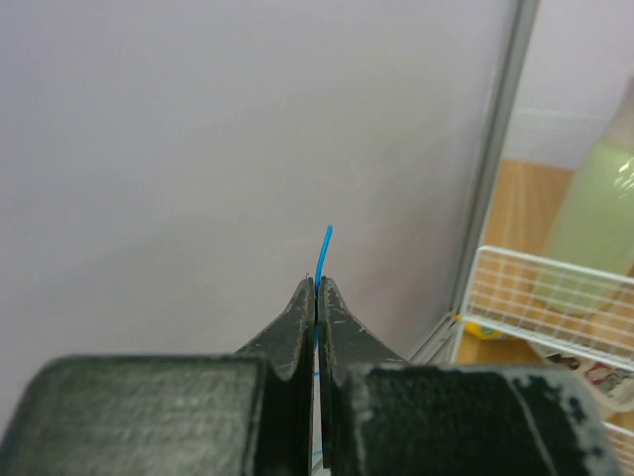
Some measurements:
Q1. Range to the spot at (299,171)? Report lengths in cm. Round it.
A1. 36

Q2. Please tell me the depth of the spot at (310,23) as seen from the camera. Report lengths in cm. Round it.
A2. 31

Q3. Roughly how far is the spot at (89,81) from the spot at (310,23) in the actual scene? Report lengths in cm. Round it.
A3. 17

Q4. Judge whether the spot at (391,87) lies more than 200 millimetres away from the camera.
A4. yes

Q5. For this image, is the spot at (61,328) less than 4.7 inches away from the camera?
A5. no

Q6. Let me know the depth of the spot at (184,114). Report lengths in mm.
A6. 259

